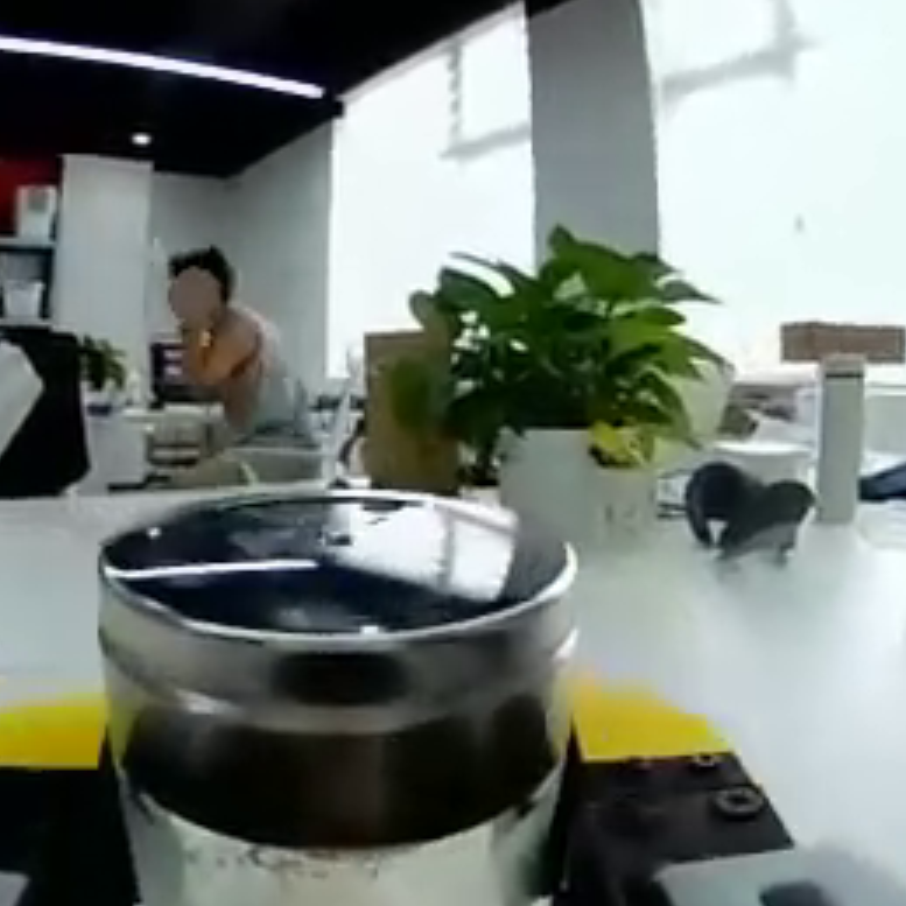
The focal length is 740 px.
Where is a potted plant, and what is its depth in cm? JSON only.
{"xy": [575, 358], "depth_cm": 80.5}
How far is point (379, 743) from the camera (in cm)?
6.1
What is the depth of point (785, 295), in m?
2.05
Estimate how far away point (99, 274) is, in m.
4.83
